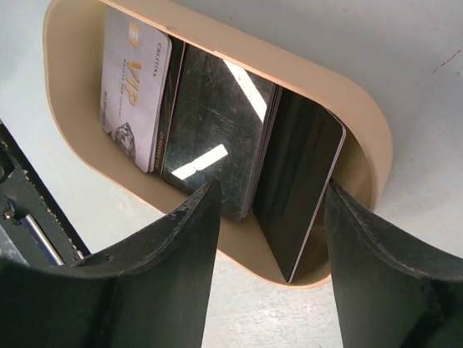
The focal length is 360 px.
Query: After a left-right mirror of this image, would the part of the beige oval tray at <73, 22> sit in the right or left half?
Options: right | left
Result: right
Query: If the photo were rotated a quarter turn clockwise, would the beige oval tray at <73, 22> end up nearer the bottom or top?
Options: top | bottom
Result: top
